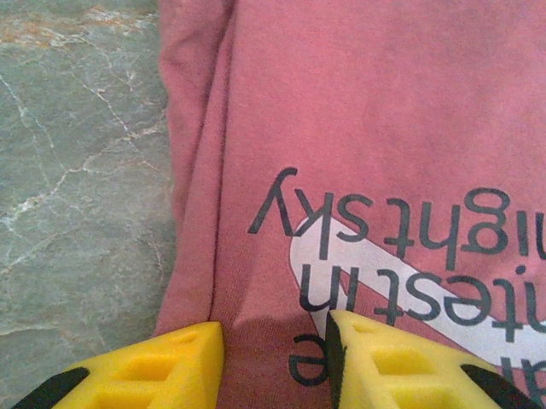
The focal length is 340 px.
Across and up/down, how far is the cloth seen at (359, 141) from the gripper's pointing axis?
The in-plane displacement from the gripper axis to the cloth seen at (359, 141) amounts to 1.0 inches to the right and 1.8 inches up.
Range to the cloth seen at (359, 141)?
The distance between the lens and the cloth seen at (359, 141) is 4.0 inches.
